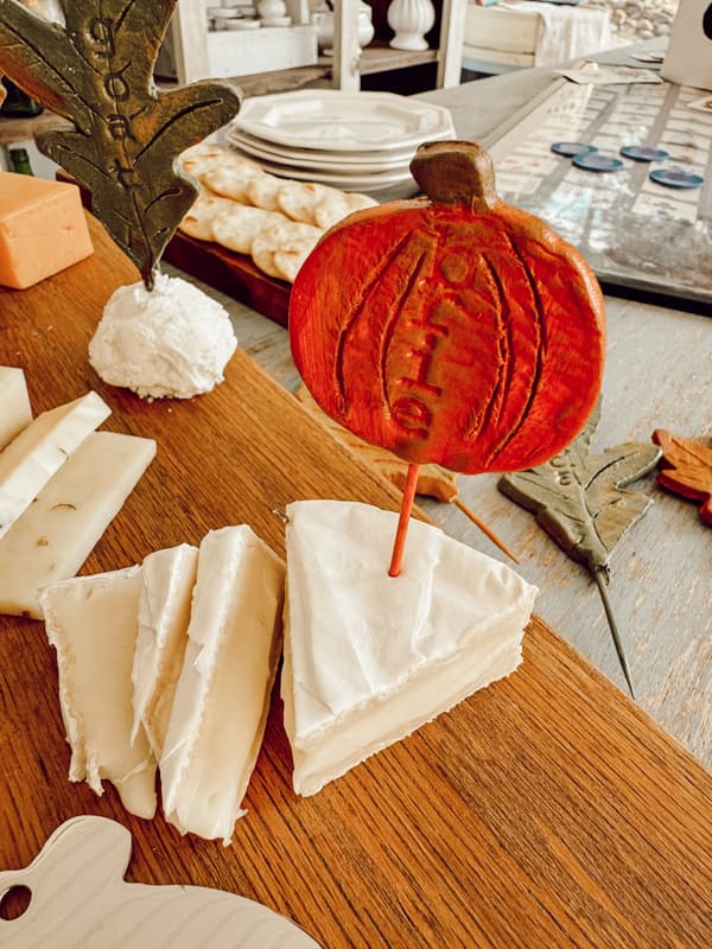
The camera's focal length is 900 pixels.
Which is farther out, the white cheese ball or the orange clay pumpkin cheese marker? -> white cheese ball
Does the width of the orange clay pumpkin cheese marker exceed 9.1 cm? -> No
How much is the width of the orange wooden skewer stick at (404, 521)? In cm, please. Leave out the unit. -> 0.2
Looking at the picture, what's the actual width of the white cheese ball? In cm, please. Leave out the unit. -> 4.2
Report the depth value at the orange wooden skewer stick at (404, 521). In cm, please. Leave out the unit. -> 18.7
